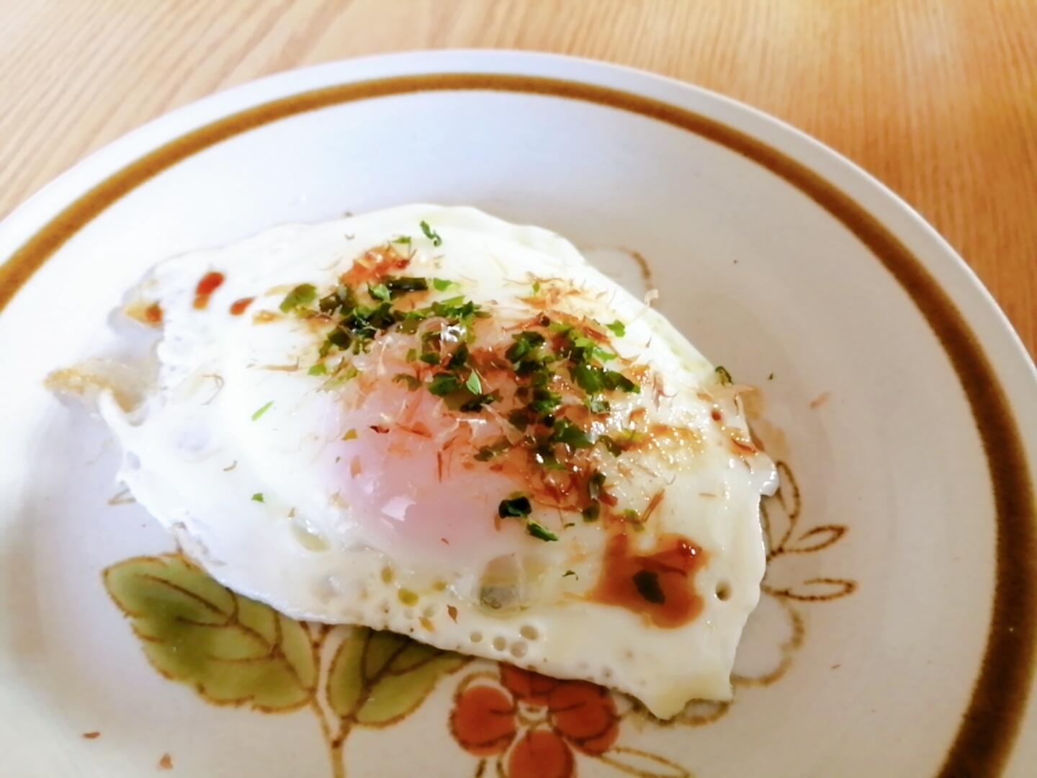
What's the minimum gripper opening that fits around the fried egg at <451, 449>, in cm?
approx. 7.4 cm

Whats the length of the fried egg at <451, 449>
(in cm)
approx. 12.0 cm

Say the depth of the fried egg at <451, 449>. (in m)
approx. 0.159 m

